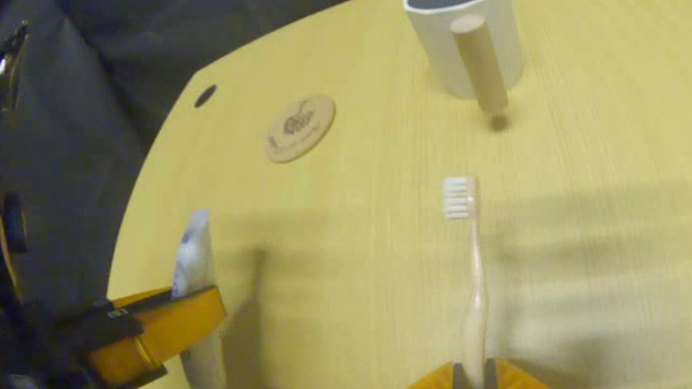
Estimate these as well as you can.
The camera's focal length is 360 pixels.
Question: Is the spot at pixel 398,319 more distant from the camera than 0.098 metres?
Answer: yes

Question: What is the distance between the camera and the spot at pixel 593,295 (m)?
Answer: 0.154 metres

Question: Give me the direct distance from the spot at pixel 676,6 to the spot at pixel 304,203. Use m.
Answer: 0.470 metres

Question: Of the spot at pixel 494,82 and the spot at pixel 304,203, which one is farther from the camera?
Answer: the spot at pixel 304,203

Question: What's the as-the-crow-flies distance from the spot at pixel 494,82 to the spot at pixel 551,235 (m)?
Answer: 0.119 metres

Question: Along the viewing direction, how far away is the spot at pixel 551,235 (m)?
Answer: 0.186 metres

